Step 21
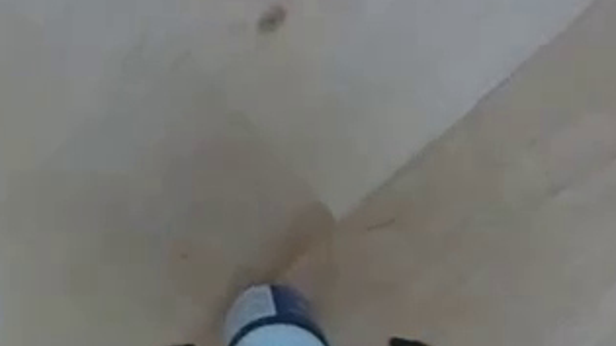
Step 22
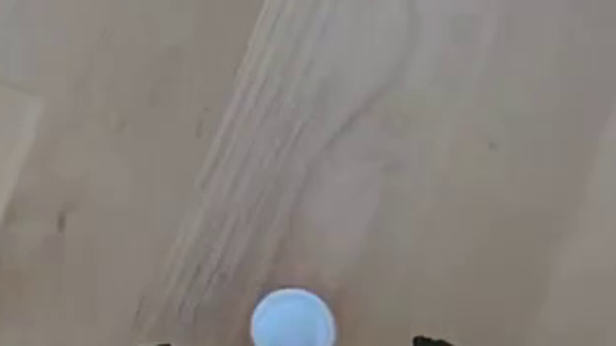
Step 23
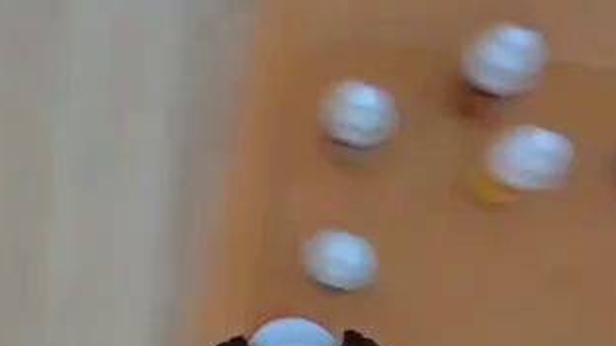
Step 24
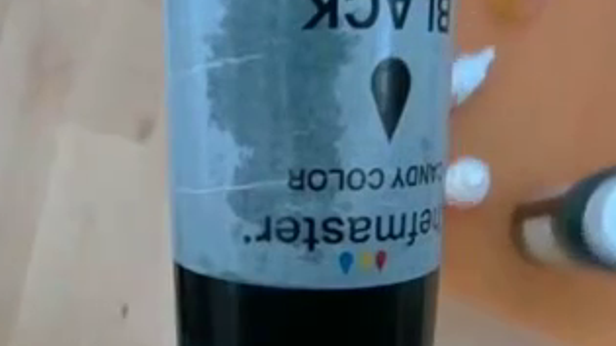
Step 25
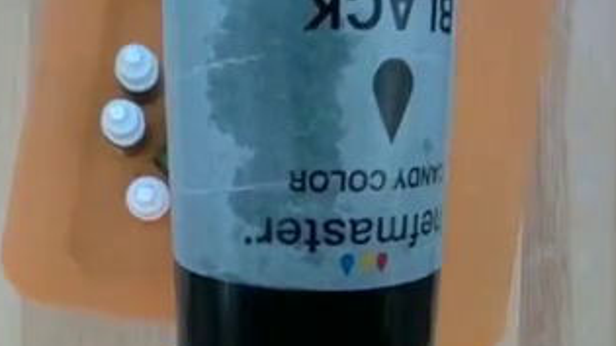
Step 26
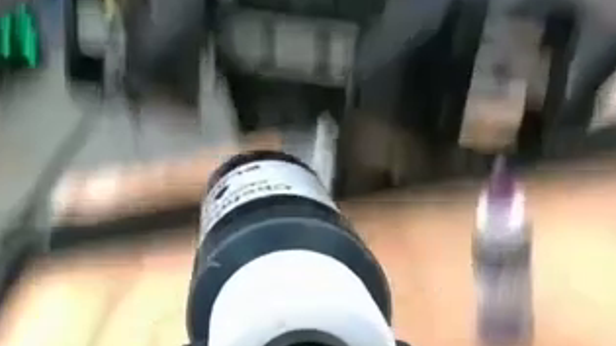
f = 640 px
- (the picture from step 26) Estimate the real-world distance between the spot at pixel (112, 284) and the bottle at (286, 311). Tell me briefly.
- Straight line: 53 cm.
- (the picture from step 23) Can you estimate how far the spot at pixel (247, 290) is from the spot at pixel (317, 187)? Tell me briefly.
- Roughly 5 cm in a straight line.
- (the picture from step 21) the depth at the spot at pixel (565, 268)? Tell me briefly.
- Somewhere near 14 cm.
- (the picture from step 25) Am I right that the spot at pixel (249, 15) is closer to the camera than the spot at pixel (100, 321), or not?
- Yep.
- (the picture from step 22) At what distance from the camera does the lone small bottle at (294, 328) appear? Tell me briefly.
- Looks like 12 cm.
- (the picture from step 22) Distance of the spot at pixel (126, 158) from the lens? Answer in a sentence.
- The depth is 17 cm.
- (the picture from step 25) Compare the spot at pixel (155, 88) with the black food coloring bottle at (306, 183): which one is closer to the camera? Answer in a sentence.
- It's the black food coloring bottle at (306, 183).
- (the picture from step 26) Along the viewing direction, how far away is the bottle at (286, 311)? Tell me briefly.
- Close to 9 cm.
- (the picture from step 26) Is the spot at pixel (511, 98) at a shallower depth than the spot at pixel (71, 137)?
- Yep.
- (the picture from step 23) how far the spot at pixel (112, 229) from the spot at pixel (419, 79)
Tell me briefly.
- Somewhere around 13 cm.
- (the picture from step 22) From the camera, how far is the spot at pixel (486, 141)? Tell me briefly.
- Estimated at 17 cm.
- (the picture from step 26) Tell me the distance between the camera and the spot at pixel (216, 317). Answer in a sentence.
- It's 9 cm away.
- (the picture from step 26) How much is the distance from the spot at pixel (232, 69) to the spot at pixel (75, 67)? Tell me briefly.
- About 6 cm.
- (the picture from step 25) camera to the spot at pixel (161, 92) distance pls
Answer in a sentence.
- It's 28 cm away.
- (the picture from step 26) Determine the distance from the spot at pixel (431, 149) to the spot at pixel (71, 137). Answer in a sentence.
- It comes to 317 cm.
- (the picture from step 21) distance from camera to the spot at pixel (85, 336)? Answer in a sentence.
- It's about 12 cm away.
